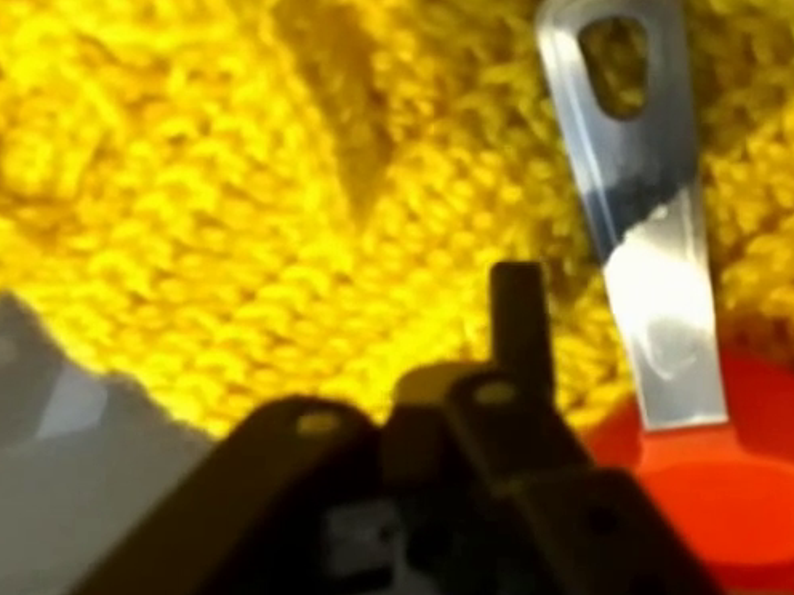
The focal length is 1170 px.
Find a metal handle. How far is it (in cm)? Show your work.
Position in the image: (631, 154)
Edges: (583, 208), (699, 193)
Size in the image = sqrt((699 - 583)^2 + (208 - 193)^2) = 117 px
True size ≈ 1.7 cm
Distance = focal length * true size / size in the image = 1170 * 1.7 / 117 = 17.0 cm
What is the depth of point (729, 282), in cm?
17.9
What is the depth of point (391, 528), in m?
0.116
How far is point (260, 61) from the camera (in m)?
0.148
